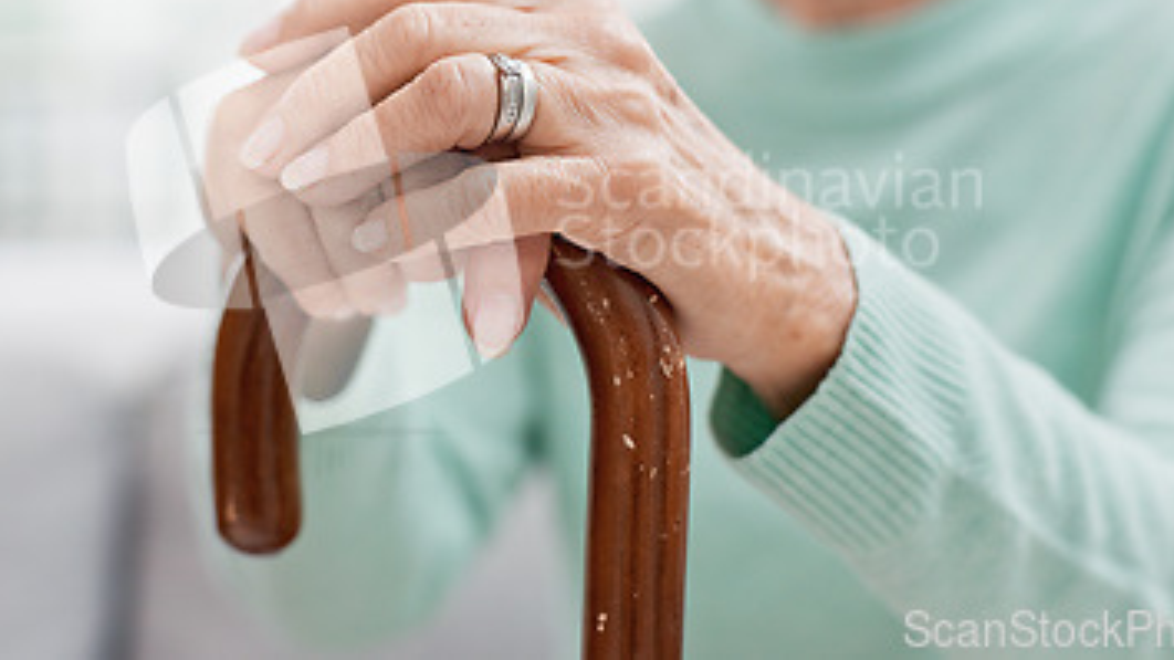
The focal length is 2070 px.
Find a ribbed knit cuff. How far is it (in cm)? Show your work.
Position in the image: (863, 412)
Edges: (807, 522), (930, 286)
Span in the image = √((930 - 807)² + (522 - 286)²) = 266 px
Actual span ≈ 6.8 cm
Distance = focal length · actual span / span in the image = 2070 · 6.8 / 266 = 52.9 cm
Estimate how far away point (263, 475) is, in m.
0.494
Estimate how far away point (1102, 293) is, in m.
0.689
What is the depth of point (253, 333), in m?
0.479
